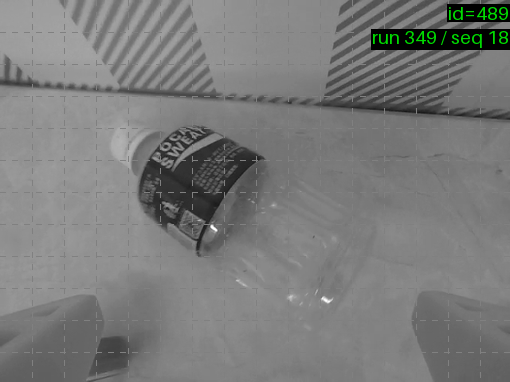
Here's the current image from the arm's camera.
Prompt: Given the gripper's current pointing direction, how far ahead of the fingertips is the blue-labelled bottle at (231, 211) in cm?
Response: 8.2 cm.

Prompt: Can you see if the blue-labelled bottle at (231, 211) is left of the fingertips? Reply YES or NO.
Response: YES.

